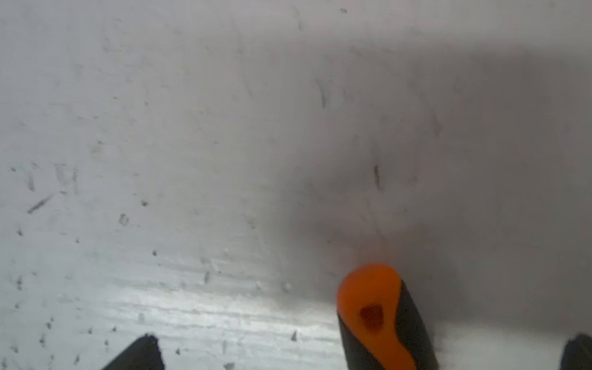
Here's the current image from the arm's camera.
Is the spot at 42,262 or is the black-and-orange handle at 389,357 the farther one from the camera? The spot at 42,262
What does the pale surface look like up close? It is covered in small dark chips, specks and scratches.
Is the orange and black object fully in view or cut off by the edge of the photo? Cut off by the bottom edge
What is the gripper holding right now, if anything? Nothing that can be seen
